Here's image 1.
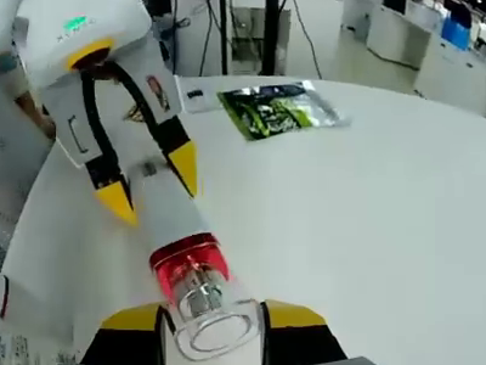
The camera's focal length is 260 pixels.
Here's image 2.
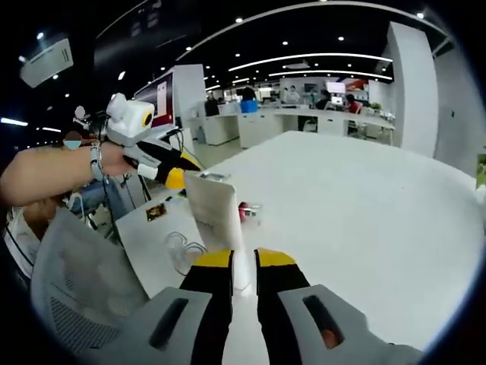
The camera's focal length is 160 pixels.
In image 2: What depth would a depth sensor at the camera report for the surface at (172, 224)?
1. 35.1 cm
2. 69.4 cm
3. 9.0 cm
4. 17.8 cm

1

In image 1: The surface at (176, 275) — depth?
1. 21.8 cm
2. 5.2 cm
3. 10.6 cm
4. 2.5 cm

3

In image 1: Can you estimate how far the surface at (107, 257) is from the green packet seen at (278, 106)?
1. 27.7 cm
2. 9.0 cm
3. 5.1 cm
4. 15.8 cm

1

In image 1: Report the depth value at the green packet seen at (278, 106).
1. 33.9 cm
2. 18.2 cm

1

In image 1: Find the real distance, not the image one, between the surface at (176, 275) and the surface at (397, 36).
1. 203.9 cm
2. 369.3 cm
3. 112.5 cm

2

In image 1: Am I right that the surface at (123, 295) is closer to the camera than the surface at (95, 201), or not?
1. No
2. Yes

2

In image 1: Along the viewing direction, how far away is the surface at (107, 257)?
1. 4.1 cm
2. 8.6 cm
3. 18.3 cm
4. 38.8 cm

3

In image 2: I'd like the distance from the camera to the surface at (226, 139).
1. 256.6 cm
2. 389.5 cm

2

